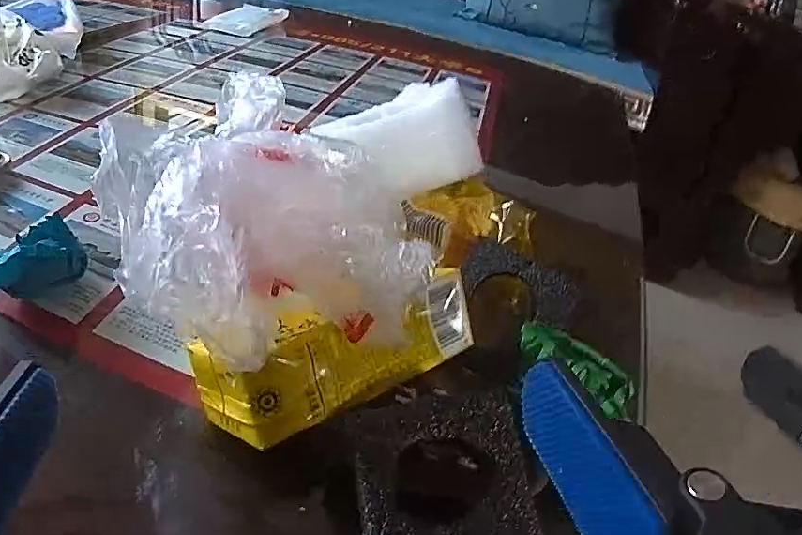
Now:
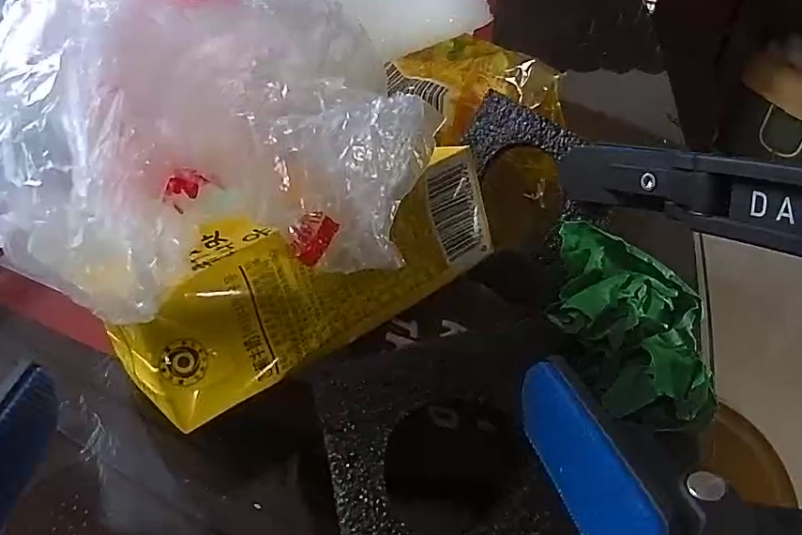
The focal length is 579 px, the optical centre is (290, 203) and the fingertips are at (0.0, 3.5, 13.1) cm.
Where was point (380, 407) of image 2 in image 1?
[392, 437]
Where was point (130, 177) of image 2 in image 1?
[251, 283]
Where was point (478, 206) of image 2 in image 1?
[464, 312]
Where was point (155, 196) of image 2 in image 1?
[265, 296]
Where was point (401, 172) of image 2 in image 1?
[414, 288]
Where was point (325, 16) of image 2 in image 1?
[370, 181]
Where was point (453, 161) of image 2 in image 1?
[447, 279]
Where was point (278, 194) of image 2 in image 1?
[337, 299]
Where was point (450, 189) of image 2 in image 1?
[444, 298]
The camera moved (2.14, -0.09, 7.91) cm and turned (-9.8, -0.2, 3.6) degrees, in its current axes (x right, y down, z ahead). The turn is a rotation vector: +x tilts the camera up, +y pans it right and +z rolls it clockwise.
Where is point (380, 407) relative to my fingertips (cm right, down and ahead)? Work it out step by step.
Match in image 1: (392, 437)
Lens distortion: too large to triangulate
Depth by eye ≈ 13.8 cm
Right of the camera ≈ 2.3 cm
Down from the camera ≈ 5.1 cm
Offset = (right, down, depth) - fingertips = (2.3, 5.1, 13.8) - (0.0, 3.5, 13.1) = (2.3, 1.6, 0.7) cm
Between the fingers? maybe
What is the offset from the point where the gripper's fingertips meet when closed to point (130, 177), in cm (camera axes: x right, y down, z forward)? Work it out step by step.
Match in image 1: (251, 283)
Lens distortion: small
Corrected for the turn = (251, 283) rotated by (9.8, 0.2, -3.6) degrees = (255, 186)
Parallax in x = 255 - 130 = 125 px
Pixels from centre = 255 - 290 = -35 px
Depth = (focal length × move right - pixels from centre × move ahead) / parallax = (579 × 2.14 - (-35) × 7.91) / 125 = (1239.06 - (-276.85)) / 125 = 1515.91 / 125 = 12.1 cm
Right of the camera = (x - centre x) × depth / focal length = (130 - 290) × 12.1 / 579 = -3.3 cm
Down from the camera = (y - centre y) × depth / focal length = (177 - 203) × 12.1 / 579 = -0.5 cm
Offset = (right, down, depth) - fingertips = (-3.3, -0.5, 12.1) - (0.0, 3.5, 13.1) = (-3.3, -4.0, -1.0) cm
Between the fingers? no
